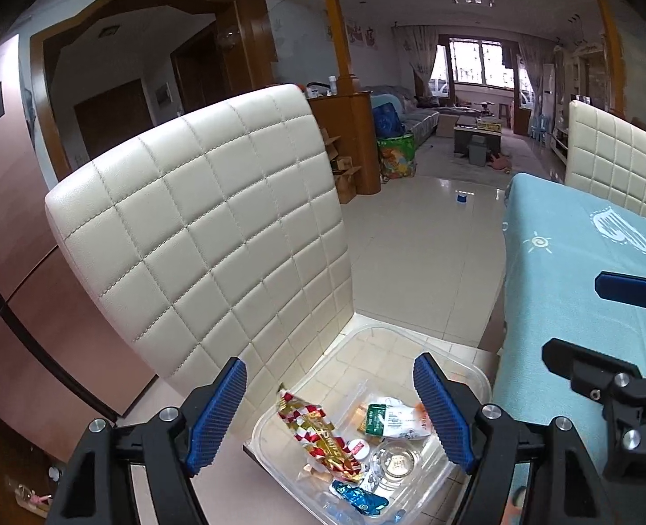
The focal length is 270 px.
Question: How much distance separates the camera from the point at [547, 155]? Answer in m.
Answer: Roughly 2.911 metres.

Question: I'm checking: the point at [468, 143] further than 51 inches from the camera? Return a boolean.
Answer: True

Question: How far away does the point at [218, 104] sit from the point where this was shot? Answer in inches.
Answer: Roughly 12.0 inches.

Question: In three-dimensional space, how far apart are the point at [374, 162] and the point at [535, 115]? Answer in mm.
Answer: Roughly 4132 millimetres.

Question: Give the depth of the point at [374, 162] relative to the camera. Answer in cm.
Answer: Roughly 214.6 centimetres.

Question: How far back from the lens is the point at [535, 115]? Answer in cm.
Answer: Roughly 333.4 centimetres.

